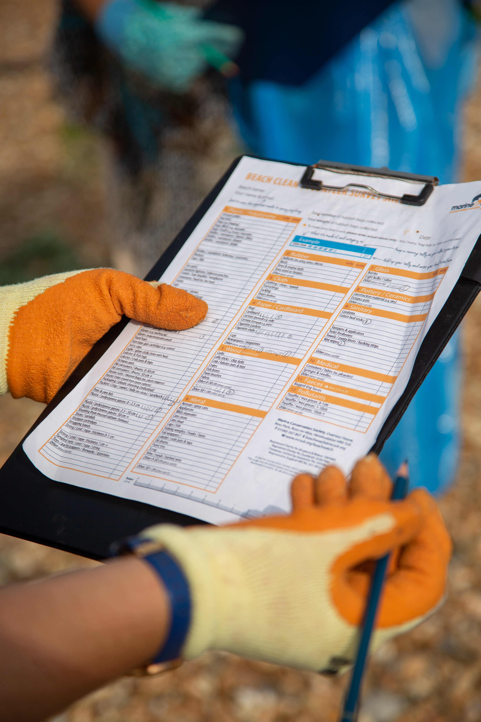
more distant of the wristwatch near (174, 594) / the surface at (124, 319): the surface at (124, 319)
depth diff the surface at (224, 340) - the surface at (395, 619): 13.0 centimeters
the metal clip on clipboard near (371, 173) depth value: 61.1 centimeters
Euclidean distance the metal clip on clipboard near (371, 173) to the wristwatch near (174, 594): 37.2 centimeters
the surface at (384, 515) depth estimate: 41.4 centimeters
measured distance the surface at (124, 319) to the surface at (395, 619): 30.0 centimeters
